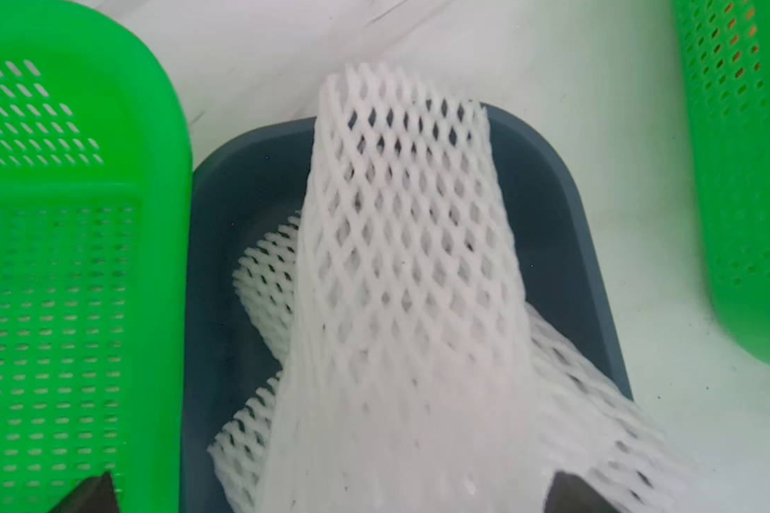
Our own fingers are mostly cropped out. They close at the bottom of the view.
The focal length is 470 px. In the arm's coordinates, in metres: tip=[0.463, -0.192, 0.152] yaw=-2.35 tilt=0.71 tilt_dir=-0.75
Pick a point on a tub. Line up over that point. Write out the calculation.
Tub: at (570, 236)
Spot straight below the gripper: (340, 420)
Offset right in the picture ≈ 0.088 m
Offset up in the picture ≈ 0.069 m
Picture right, in the arm's axes = (cos(yaw), sin(yaw)) = (cos(-2.35), sin(-2.35)) = (-0.703, -0.711)
Picture up, in the arm's axes = (-sin(yaw), cos(yaw)) = (0.711, -0.703)
Move = offset right × picture right + offset up × picture up = 0.088 × (-0.703, -0.711) + 0.069 × (0.711, -0.703) = (-0.013, -0.111) m
Goal = tip + move = (0.463, -0.192) + (-0.013, -0.111) = (0.450, -0.303) m
Distance to move = √((-0.013)² + (-0.111)²) = 0.112 m
Already lined up (within 0.02 m)? 0.112 ≥ 0.02, so no
